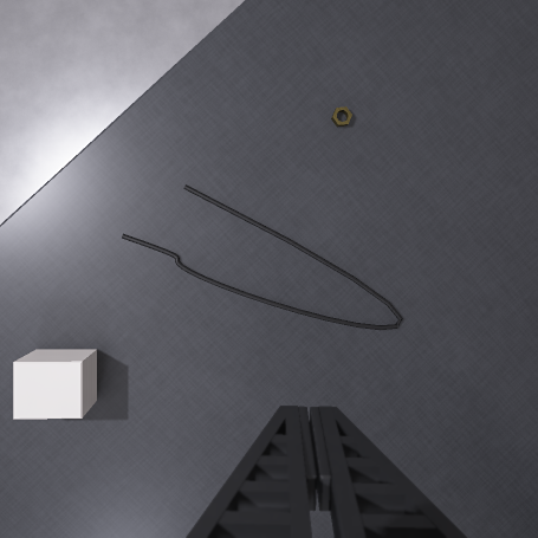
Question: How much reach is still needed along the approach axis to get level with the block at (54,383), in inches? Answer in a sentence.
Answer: Counting only the direction the gripper points, the block at (54,383) is ahead of the jaw tips by 7.8 in.

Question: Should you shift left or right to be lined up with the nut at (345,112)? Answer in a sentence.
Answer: Relative to my fingers, the nut at (345,112) is on my right.

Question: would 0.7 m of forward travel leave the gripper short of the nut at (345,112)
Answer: no

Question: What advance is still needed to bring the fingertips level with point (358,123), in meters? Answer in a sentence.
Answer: The forward offset of point (358,123) from the gripper's fingertips along the approach axis is 0.281 m.

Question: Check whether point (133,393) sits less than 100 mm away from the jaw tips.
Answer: no

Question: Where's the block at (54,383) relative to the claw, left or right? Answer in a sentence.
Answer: The lateral correction needed for the block at (54,383) is to the left.

